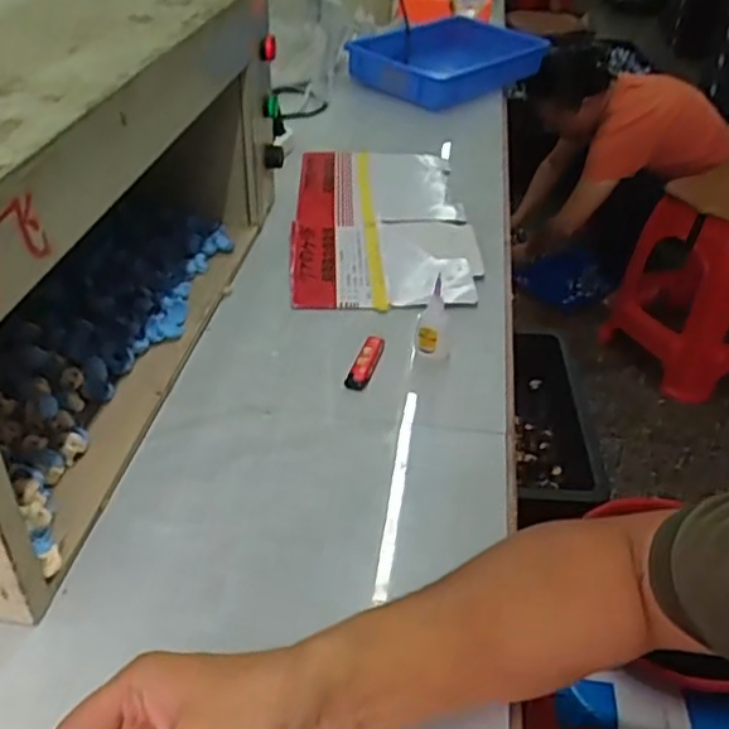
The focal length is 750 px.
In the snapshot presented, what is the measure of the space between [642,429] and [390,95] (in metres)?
0.987

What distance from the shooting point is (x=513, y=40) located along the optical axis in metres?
1.400

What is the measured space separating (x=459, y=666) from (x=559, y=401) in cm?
98.9

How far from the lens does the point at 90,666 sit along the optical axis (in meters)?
0.489

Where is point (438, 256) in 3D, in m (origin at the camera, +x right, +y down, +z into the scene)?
(0.086, -0.126, 0.884)

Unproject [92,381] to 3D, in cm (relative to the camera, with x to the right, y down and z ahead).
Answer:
(-23.8, 1.5, 65.9)

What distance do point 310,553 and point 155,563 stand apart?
113 millimetres

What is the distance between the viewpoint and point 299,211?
96.3 cm

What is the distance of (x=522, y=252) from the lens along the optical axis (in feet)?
7.022

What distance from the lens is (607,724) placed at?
29.66 inches

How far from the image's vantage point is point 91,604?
0.518m

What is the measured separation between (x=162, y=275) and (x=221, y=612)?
38.7 centimetres

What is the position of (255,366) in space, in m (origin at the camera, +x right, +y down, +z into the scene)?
(-0.107, 0.002, 0.742)

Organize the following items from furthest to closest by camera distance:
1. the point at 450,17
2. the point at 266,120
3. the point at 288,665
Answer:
the point at 450,17 > the point at 266,120 > the point at 288,665

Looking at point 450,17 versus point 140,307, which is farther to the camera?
point 450,17

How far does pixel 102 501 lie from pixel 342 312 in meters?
0.327

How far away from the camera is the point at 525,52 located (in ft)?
4.624

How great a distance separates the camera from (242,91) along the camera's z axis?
0.839m

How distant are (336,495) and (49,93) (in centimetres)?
35.9

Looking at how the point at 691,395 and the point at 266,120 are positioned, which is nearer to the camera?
the point at 266,120

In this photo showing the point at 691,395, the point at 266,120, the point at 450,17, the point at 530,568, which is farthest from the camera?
the point at 691,395

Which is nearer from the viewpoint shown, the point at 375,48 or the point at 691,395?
the point at 375,48

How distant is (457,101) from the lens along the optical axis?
1343 millimetres
